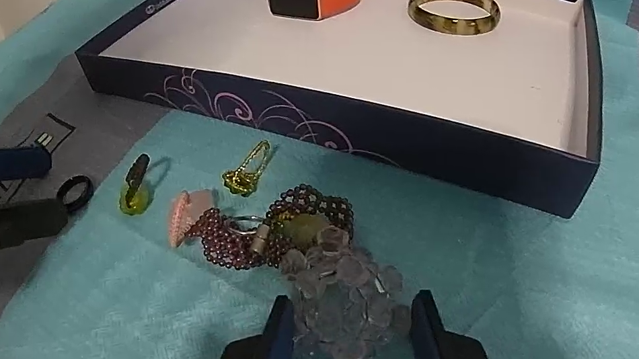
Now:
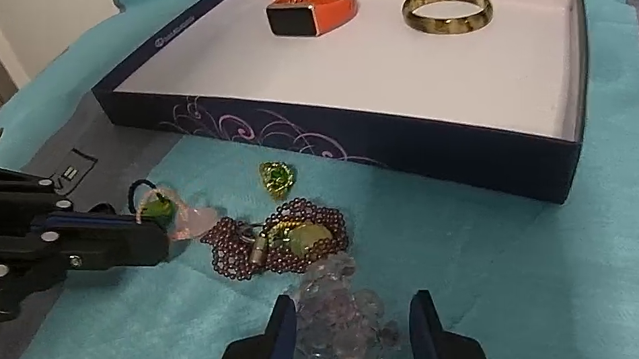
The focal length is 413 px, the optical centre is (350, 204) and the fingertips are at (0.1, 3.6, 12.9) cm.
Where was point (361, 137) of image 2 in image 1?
[368, 130]
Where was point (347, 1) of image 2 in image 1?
out of view
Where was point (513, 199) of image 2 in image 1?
[522, 209]
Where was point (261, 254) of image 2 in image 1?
[262, 242]
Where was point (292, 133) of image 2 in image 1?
[295, 118]
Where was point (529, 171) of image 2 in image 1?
[540, 183]
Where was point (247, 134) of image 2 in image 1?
[244, 115]
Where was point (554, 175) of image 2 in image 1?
[566, 190]
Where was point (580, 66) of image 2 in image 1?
[590, 85]
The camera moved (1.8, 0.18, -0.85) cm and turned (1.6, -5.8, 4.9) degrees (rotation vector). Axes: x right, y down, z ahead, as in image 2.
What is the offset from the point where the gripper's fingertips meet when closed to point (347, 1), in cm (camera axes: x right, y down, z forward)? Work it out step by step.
Match in image 1: out of view, so can't triangulate
Depth by eye ≈ 26.4 cm
Right of the camera ≈ -0.2 cm
Down from the camera ≈ -14.2 cm
Offset = (right, down, depth) - fingertips = (-0.2, -14.2, 26.4) - (0.1, 3.6, 12.9) = (-0.3, -17.8, 13.5) cm
If I closed now, would that point be between the fingertips? no
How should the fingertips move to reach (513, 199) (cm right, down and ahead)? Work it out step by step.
Match in image 1: (522, 209)
Lens distortion: small
With the camera's turn undone = (522, 209) rotated by (-1.6, 5.8, -4.9) degrees = (574, 204)
Disparity in x = 574 - 513 = 61 px
Pixels from centre = 574 - 350 = 224 px
Depth = (focal length * move right - pixels from centre * move ahead) / disparity = (413 * 1.8 - 224 * (-0.85)) / 61 = (743.4 - (-190.4)) / 61 = 933.8 / 61 = 15.3 cm
Right of the camera ≈ 6.4 cm
Down from the camera ≈ -0.2 cm
Offset = (right, down, depth) - fingertips = (6.4, -0.2, 15.3) - (0.1, 3.6, 12.9) = (6.3, -3.8, 2.4) cm
If I closed now, would that point be between the fingertips? no
